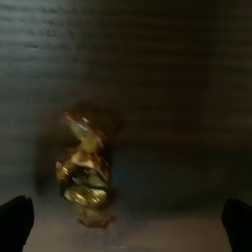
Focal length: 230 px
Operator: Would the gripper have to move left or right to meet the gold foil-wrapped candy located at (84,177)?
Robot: left
